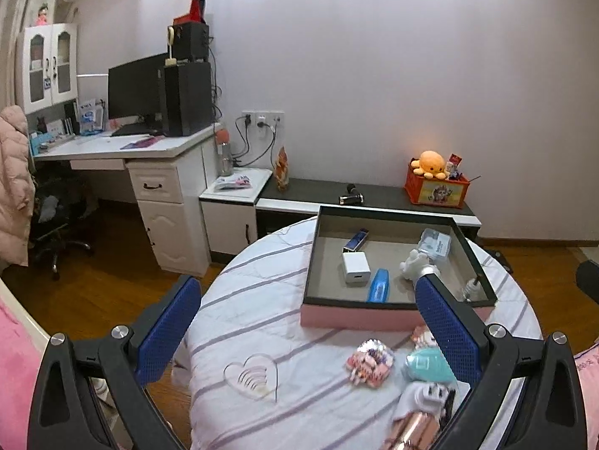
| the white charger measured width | 4.2 cm |
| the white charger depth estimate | 40.2 cm |
